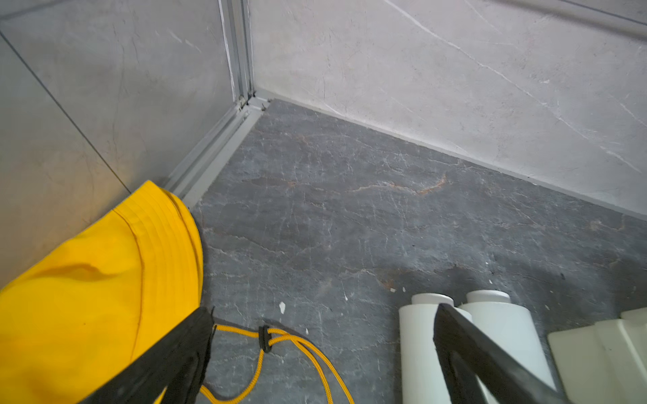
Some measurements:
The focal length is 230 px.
would 2 cm of forward travel leave the gripper short of the roll @ 423,379
Answer: yes
Do we move right or left to line up with the roll @ 423,379?
Answer: right
